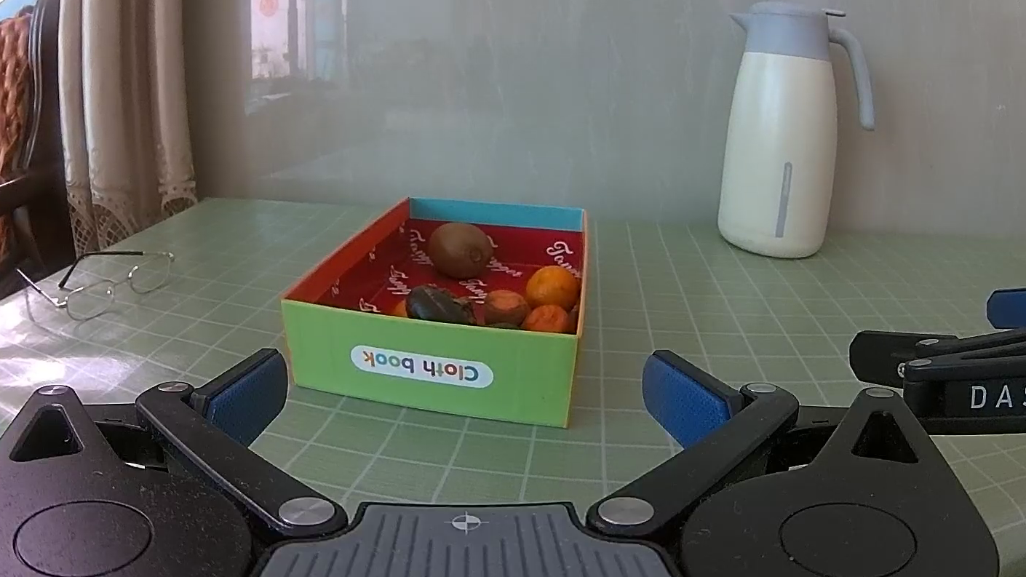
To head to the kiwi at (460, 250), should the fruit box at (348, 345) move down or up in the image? up
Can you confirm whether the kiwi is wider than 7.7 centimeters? nope
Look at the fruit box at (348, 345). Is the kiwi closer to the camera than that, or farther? farther
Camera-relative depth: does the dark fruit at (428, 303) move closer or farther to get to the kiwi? farther
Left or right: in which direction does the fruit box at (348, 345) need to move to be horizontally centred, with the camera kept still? right
